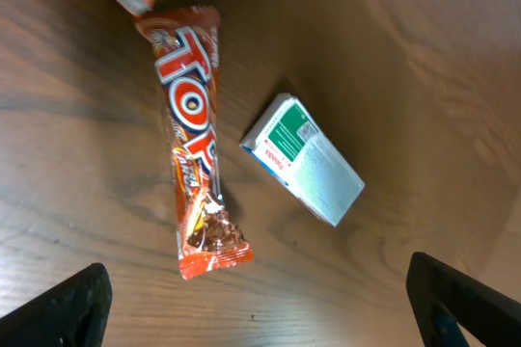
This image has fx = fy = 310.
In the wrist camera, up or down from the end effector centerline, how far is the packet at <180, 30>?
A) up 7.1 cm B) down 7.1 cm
A
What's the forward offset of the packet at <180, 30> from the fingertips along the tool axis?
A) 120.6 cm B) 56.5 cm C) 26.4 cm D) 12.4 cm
D
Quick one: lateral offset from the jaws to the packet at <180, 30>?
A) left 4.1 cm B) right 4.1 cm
A
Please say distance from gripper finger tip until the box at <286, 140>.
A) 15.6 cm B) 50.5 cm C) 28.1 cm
A
